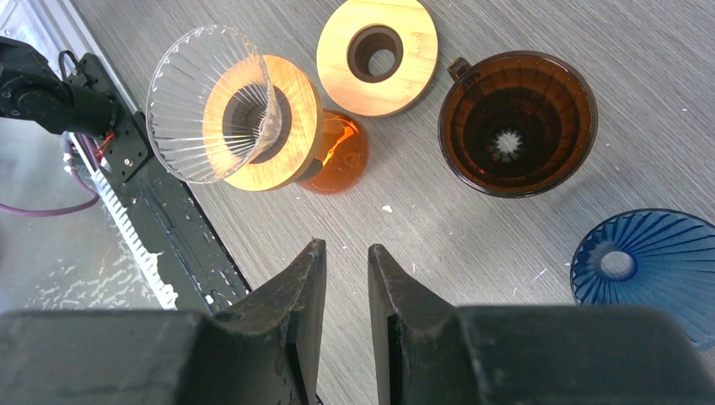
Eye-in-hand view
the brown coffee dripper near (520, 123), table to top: 8cm
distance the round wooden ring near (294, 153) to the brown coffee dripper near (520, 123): 20cm
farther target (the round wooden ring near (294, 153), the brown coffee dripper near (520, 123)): the brown coffee dripper
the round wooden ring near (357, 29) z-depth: 36cm
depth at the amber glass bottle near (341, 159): 38cm
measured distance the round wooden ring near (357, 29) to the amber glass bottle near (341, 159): 13cm
